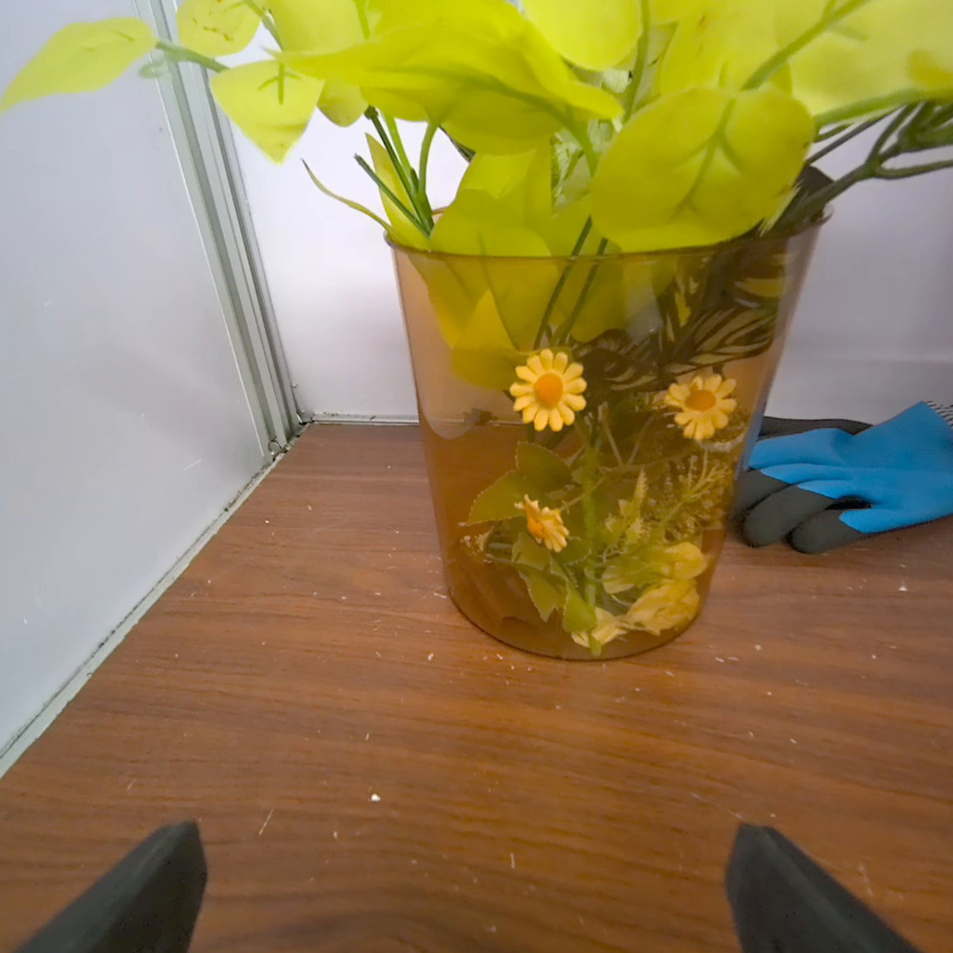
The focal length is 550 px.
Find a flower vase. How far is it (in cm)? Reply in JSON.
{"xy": [591, 366], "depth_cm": 18.6}
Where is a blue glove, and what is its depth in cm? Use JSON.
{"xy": [836, 485], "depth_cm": 31.1}
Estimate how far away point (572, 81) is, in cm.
11.5
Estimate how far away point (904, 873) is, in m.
0.18
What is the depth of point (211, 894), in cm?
19.2
